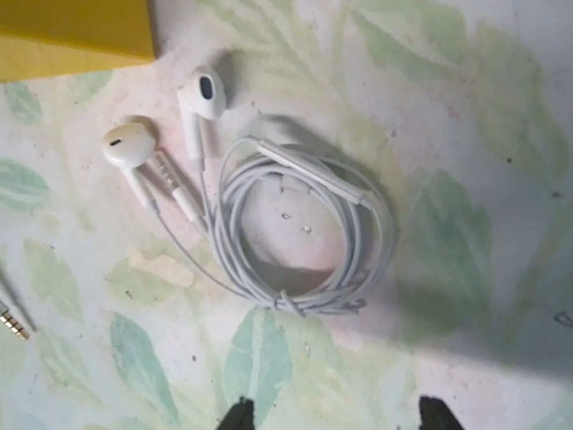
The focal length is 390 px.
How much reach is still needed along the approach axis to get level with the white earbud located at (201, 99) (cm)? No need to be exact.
The approach-axis offset between the TCP and the white earbud located at (201, 99) is 6 cm.
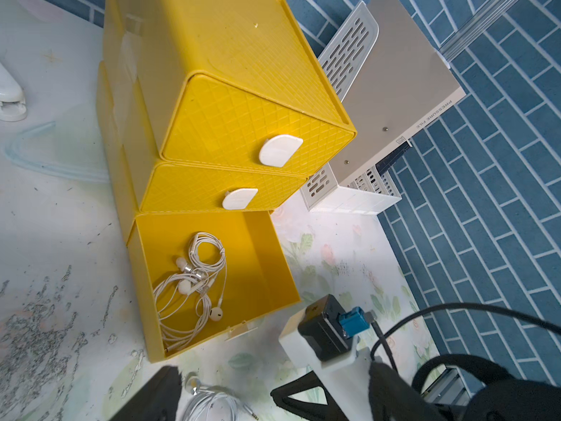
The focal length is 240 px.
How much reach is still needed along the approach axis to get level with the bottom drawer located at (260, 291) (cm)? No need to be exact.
The approach-axis offset between the TCP and the bottom drawer located at (260, 291) is 23 cm.
